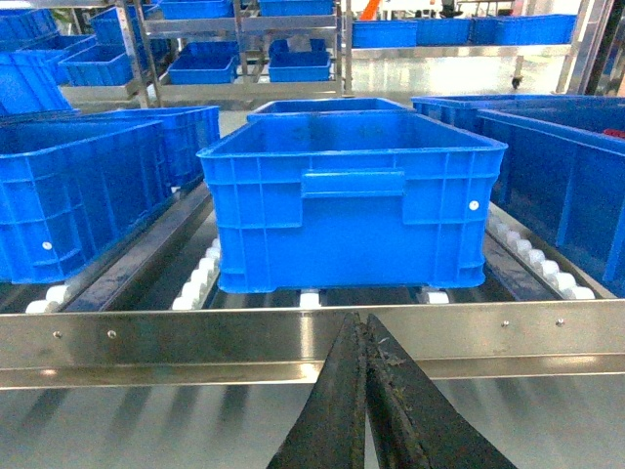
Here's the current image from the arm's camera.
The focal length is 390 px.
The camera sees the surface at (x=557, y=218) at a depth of 22 in.
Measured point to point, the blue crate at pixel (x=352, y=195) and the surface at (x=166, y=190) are 22 in apart.
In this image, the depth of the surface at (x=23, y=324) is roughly 16 in.
